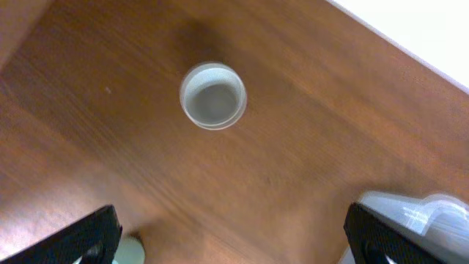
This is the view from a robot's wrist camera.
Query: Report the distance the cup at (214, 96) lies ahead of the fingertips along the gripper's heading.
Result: 29.0 centimetres.
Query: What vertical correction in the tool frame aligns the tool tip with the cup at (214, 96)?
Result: 4.2 centimetres down.
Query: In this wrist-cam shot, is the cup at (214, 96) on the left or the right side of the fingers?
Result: Left.
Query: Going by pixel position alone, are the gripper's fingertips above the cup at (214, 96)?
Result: No.
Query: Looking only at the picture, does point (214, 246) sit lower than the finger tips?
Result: Yes.
